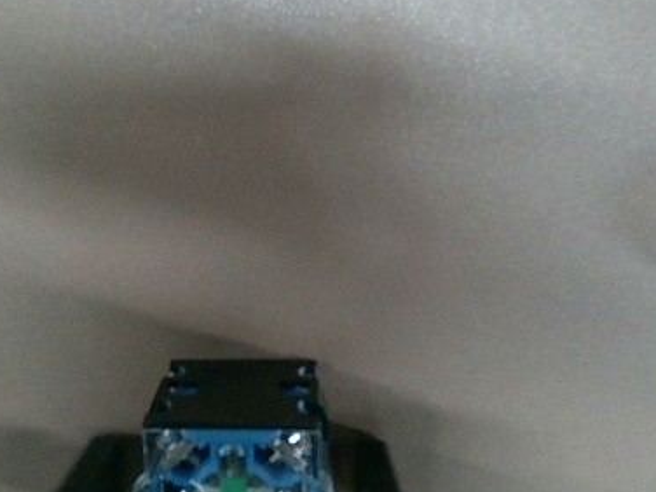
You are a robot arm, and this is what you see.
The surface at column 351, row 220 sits 0.139 meters from the camera.
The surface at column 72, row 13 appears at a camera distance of 0.124 meters.
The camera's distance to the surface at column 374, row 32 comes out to 0.129 meters.
